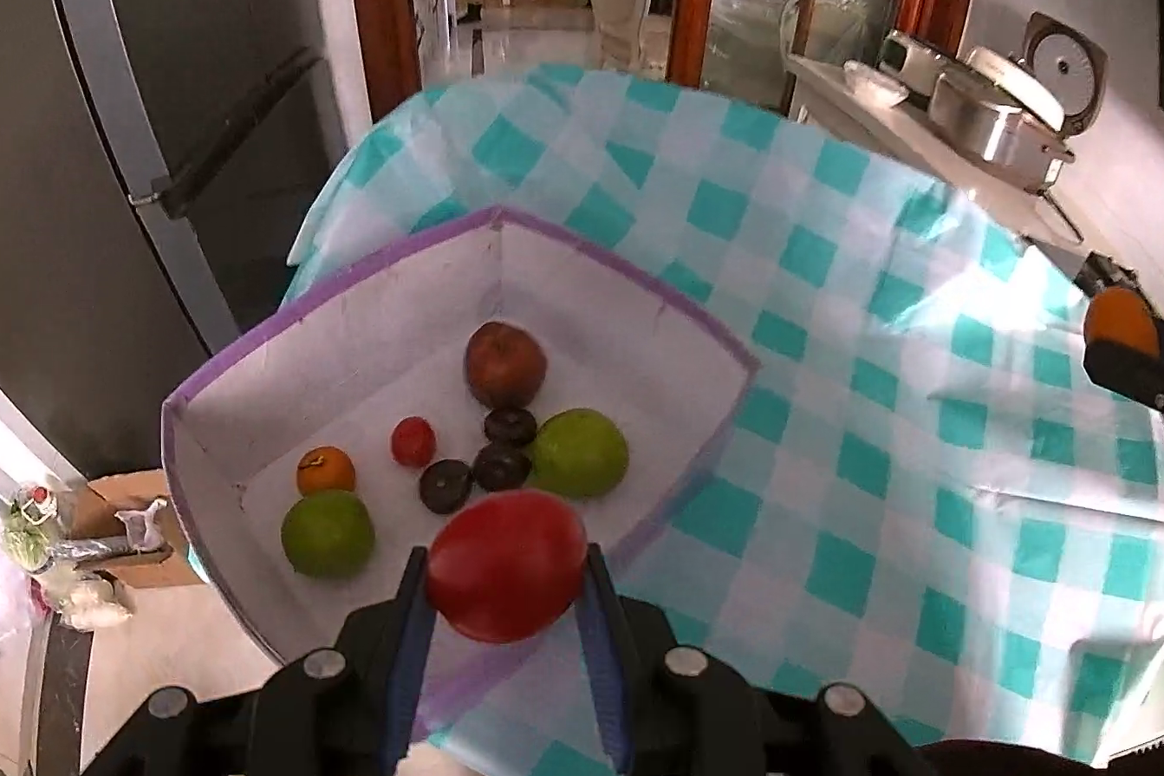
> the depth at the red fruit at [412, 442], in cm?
37.6
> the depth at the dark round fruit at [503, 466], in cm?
35.8
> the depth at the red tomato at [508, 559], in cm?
10.6
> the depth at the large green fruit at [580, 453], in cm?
34.0
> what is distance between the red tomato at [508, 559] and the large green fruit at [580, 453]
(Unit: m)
0.239
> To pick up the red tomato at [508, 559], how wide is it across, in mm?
36
